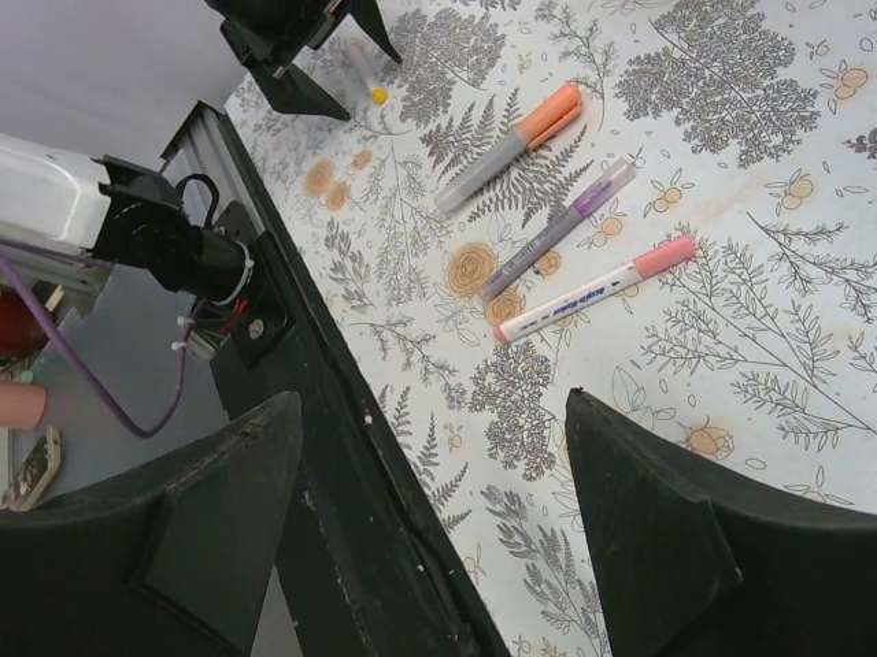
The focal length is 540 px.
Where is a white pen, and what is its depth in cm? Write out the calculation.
Location: (674, 252)
Endpoints: (497, 339), (693, 243)
Size in the image = √((693 - 497)² + (339 - 243)²) = 218 px
Real size ≈ 12.1 cm
Distance from the camera = focal length · real size / size in the image = 540 · 12.1 / 218 = 30.0 cm
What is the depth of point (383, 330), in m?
0.40
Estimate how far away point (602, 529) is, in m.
0.12
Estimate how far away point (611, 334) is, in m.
0.30
